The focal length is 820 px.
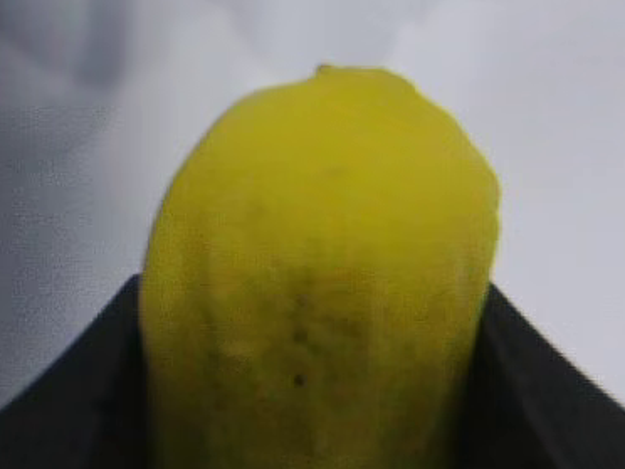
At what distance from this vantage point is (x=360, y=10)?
18.6 centimetres

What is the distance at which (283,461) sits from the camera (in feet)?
0.317

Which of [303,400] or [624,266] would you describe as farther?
[624,266]

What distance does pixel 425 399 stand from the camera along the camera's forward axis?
9.8cm

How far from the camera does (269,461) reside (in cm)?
9.7

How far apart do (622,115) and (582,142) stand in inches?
0.41

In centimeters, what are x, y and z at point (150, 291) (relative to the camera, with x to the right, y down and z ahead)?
(-1.9, 0.7, 10.0)

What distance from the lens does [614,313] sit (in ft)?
0.626

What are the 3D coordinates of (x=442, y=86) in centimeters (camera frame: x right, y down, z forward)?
(3.0, -3.4, 18.6)

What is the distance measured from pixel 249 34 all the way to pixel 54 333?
8.9cm

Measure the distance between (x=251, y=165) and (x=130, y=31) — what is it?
11.2 cm

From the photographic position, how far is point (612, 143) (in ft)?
0.603

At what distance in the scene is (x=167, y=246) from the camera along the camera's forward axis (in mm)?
98

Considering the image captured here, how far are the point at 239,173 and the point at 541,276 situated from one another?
0.115 m

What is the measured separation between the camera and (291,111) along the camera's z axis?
102mm

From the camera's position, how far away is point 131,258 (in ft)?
0.670

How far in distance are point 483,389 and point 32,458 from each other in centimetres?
5.0

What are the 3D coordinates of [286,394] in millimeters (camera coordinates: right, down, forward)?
(-3, 17, 93)

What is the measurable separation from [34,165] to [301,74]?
0.070 m
